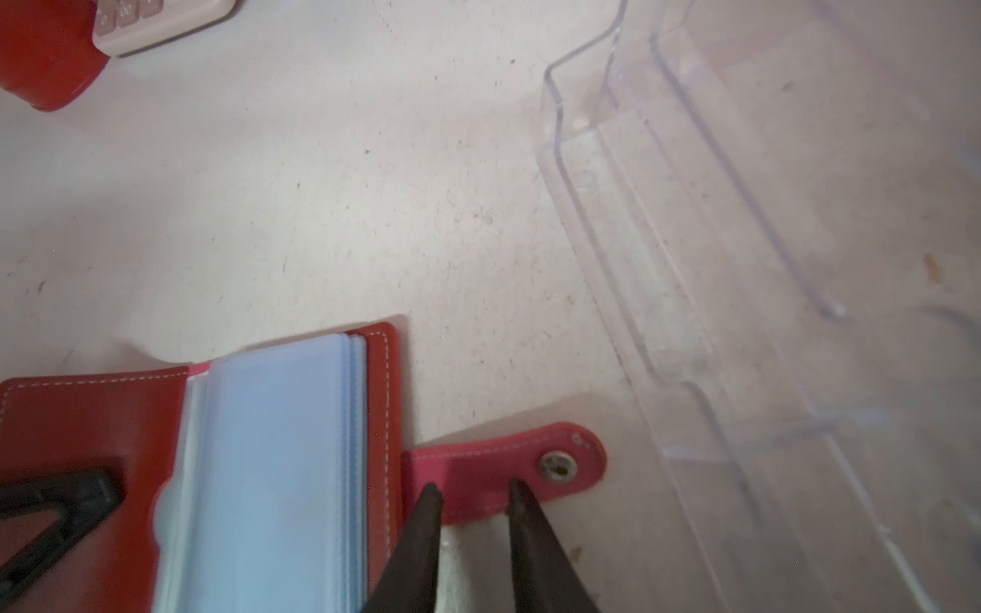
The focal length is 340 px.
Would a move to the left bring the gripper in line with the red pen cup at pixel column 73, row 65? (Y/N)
Y
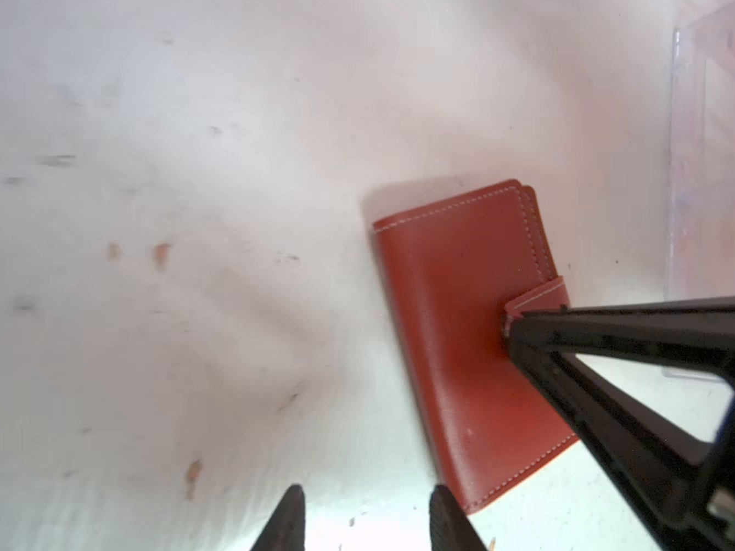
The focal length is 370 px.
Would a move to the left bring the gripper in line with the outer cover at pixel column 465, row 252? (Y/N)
N
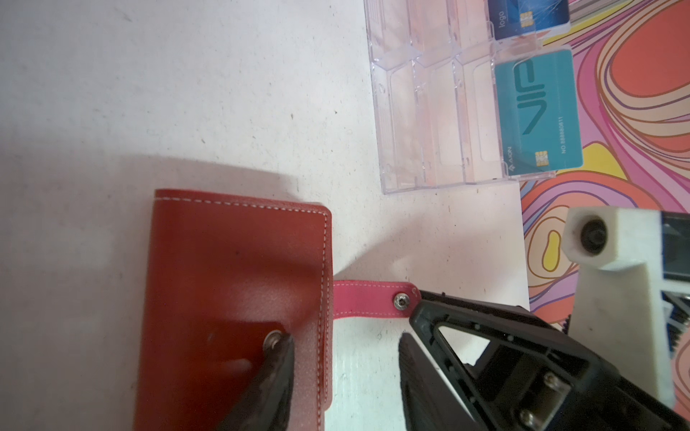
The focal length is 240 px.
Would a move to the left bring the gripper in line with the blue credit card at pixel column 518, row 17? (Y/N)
N
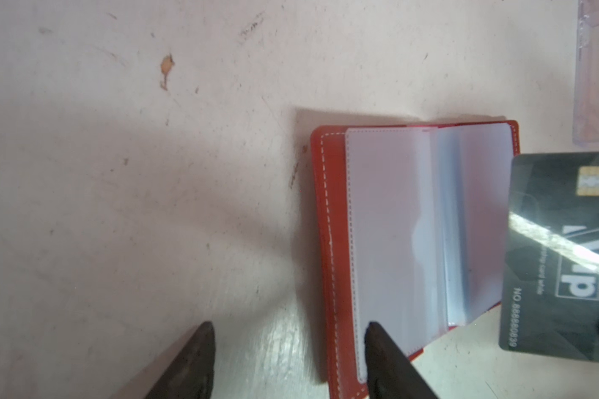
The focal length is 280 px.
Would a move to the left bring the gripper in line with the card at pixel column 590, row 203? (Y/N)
N
